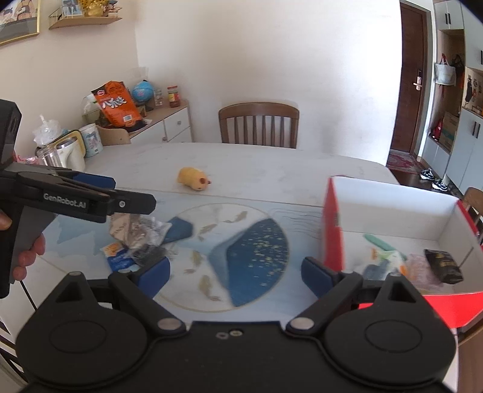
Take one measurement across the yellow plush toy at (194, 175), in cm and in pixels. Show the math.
True span ≈ 4.3 cm
Edges: (190, 186), (198, 169)
Span in the image = sqrt((198 - 190)^2 + (186 - 169)^2) = 19 px
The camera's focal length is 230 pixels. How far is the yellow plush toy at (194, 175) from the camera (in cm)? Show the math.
Distance = focal length * true span / span in the image = 230 * 4.3 / 19 = 52.1 cm
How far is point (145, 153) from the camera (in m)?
0.748
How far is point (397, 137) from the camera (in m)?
2.378
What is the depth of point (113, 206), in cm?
16.1
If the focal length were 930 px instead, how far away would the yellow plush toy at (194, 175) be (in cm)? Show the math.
Distance = focal length * true span / span in the image = 930 * 4.3 / 19 = 210.5 cm
